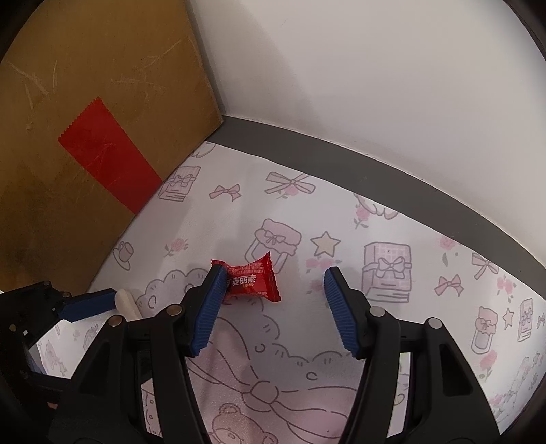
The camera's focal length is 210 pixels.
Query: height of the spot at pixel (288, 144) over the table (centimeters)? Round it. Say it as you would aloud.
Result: Zero centimetres.
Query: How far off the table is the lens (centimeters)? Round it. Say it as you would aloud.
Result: Thirteen centimetres.
